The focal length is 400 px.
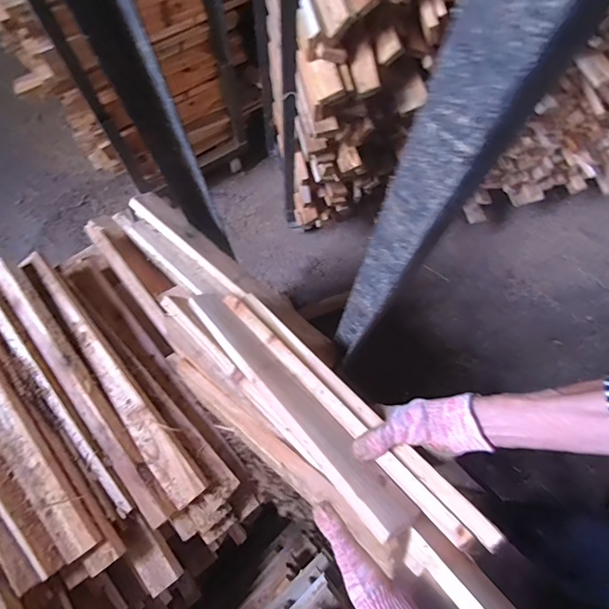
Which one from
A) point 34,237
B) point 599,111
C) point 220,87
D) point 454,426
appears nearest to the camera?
point 454,426

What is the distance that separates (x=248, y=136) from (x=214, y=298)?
3.732 ft

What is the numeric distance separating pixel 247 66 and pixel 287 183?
16.95 inches

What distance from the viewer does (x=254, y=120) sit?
160.8cm

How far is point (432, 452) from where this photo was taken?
0.469 m

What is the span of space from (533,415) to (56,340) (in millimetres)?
660

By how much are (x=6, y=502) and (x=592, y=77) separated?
4.928 feet

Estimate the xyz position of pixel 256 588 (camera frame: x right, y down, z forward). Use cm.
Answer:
(-9.8, 57.6, 82.2)

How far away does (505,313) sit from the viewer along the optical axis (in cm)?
159.4

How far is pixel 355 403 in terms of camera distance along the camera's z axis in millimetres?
515

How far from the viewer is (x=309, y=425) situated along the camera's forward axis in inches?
19.35

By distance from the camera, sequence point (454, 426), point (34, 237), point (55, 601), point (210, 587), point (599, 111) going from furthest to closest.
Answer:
point (34, 237), point (599, 111), point (210, 587), point (55, 601), point (454, 426)

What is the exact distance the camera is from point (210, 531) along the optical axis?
2.037 ft

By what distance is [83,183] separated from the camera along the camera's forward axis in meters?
1.711

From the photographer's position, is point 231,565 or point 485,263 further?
point 485,263

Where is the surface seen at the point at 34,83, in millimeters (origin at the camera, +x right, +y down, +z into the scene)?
(-712, -583, 1059)

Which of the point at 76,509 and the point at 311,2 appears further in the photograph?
the point at 311,2

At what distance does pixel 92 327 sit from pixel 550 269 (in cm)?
166.3

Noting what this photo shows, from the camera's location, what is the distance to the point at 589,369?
60.10 inches

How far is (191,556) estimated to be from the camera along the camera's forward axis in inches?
33.77

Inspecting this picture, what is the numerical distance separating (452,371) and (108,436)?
1.243 m

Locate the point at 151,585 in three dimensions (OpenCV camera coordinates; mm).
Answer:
(-236, 432, 625)
